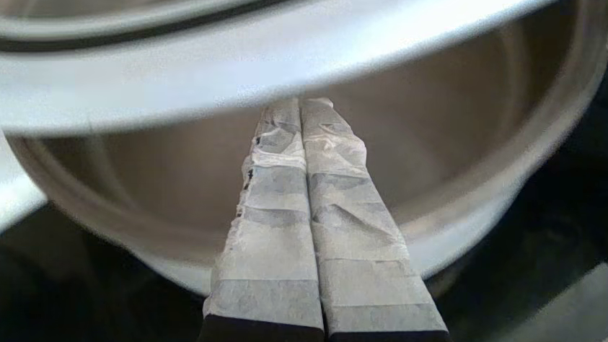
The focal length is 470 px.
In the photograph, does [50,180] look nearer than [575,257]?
Yes

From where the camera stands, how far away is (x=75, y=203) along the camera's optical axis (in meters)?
0.194

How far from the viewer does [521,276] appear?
11.42 inches

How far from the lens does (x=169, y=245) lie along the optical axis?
0.185 metres

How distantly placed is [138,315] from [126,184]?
3.20 inches

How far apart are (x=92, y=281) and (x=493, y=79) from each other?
0.932 feet

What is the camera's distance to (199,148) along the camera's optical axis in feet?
1.050

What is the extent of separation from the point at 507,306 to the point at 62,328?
0.266 m

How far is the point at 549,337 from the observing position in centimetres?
27.4

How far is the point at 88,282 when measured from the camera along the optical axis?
29.6 cm

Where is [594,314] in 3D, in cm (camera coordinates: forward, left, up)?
(27.7, -15.8, -7.8)

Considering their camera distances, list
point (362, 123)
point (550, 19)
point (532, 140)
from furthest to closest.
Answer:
point (362, 123)
point (550, 19)
point (532, 140)

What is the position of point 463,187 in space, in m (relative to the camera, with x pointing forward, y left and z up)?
(0.176, -0.057, -0.006)

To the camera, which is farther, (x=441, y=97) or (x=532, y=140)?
(x=441, y=97)

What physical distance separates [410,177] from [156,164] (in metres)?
0.165

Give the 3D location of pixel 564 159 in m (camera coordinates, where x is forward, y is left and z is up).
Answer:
(0.321, -0.168, 0.008)

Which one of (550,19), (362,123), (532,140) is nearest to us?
(532,140)

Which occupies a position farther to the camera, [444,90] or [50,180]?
[444,90]

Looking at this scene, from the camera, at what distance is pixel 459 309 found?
0.283 meters

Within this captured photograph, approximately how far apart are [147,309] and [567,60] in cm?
25.7

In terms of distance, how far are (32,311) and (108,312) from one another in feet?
0.174

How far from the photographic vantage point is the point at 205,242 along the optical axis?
182mm

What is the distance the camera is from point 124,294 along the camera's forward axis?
0.290 metres
